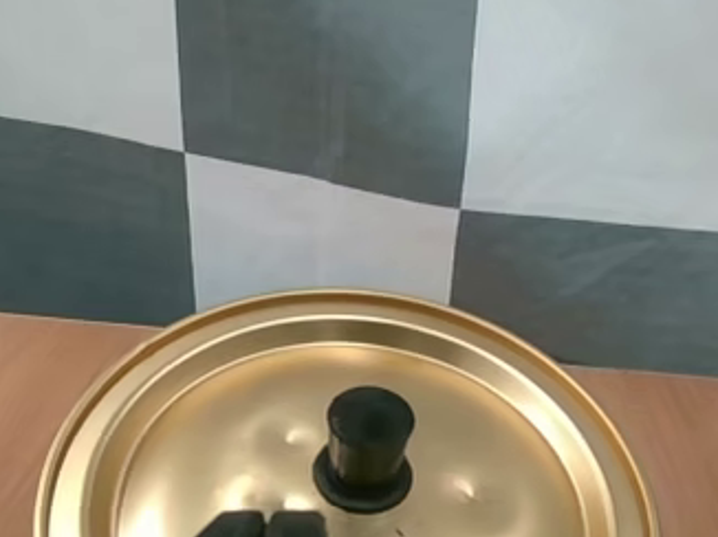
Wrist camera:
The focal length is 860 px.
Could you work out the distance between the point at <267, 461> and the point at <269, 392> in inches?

roughly 1.1 inches

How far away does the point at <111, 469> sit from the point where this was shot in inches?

roughly 9.0 inches

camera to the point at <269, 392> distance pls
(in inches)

roughly 10.4 inches

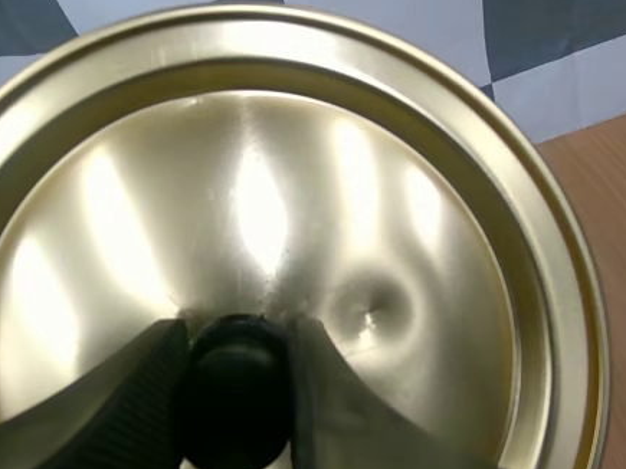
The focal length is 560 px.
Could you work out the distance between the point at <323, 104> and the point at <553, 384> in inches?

roughly 3.7 inches

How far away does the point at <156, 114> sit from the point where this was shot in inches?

roughly 5.9 inches

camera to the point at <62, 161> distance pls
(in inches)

roughly 5.9 inches

